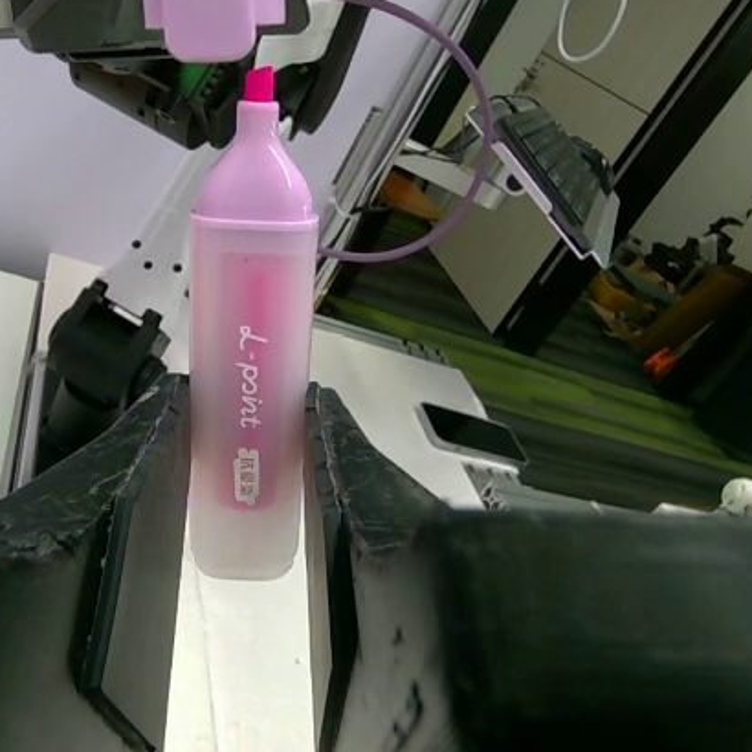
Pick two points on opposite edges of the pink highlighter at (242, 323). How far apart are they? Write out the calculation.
Physical size ≈ 2.3 cm
Opposite edges: (190, 323), (310, 324)
Size in pixels = √((310 - 190)² + (324 - 323)²) = 120 px
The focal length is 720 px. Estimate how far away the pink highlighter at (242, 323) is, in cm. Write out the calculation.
Distance = focal length × physical size / size in pixels = 720 × 2.3 / 120 = 13.8 cm
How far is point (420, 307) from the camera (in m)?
3.563
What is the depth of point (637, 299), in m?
4.451
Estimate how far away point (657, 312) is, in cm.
436.6
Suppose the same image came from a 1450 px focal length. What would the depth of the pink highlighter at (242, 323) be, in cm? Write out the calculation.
Distance = focal length × physical size / size in pixels = 1450 × 2.3 / 120 = 27.8 cm
